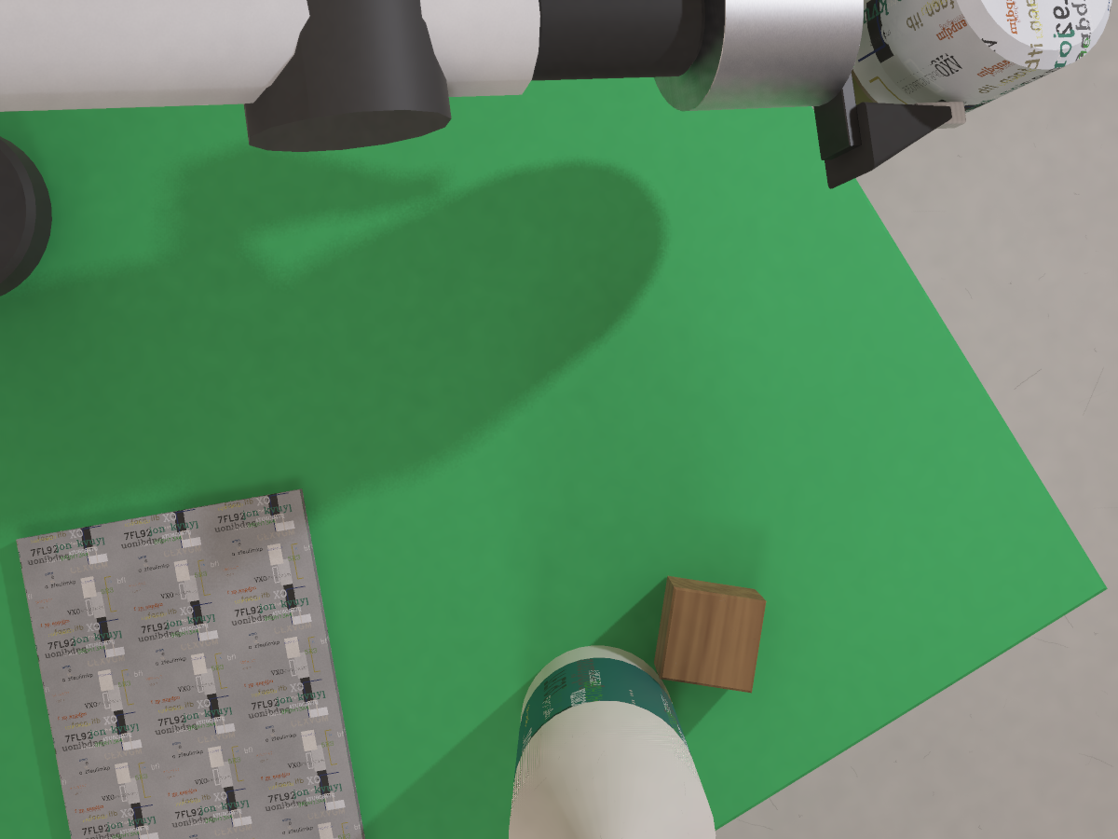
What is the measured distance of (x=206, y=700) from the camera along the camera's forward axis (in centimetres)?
87.9

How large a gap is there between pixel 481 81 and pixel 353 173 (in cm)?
31.4

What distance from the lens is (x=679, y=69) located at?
2.024 feet

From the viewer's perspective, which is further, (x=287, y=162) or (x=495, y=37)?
(x=287, y=162)

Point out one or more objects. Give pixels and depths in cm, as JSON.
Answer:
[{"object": "block", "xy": [709, 634], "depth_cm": 83.8}]

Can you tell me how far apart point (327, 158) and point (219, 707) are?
1.042ft

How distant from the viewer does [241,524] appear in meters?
0.877

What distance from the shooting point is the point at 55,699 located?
34.62 inches

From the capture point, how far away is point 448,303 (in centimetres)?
88.4

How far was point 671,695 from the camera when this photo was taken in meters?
0.889

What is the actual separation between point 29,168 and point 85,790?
351 mm

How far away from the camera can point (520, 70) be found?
58.3 centimetres

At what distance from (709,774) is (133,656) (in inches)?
13.18

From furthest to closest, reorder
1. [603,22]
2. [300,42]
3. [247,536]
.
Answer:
1. [247,536]
2. [603,22]
3. [300,42]

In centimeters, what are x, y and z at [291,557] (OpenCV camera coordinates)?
(-15.2, 7.8, 87.8)

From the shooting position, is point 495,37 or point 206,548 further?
point 206,548

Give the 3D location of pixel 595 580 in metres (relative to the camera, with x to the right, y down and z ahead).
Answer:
(0.021, 0.092, 0.888)

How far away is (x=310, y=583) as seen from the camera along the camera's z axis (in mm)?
878
